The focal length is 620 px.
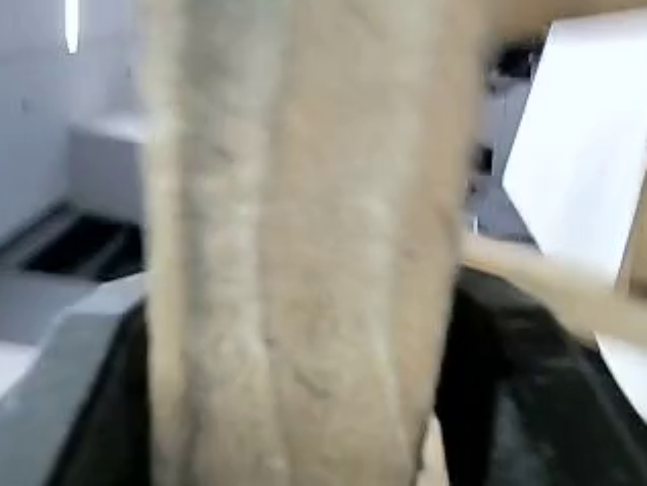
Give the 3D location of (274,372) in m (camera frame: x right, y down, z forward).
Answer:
(-0.005, 0.013, 0.064)

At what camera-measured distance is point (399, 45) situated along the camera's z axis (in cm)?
6.1

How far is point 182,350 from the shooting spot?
64 millimetres

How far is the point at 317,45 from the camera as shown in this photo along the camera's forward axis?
0.060 meters

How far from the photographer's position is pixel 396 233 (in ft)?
0.205

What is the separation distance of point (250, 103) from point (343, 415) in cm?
3.3

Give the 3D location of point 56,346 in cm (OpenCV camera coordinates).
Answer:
(-2.8, 1.1, 6.7)

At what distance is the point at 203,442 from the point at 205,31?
4.2 centimetres

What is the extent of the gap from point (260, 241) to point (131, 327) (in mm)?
19

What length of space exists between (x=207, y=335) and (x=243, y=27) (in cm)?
3.1

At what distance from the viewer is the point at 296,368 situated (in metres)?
0.064

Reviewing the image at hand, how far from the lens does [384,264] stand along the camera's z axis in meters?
0.063

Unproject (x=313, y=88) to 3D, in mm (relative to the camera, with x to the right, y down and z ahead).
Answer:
(-1, -15, 60)

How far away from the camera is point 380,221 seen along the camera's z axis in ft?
0.204

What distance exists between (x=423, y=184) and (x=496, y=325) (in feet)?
0.060

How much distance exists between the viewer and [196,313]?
0.063 meters

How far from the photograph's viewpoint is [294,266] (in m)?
0.062
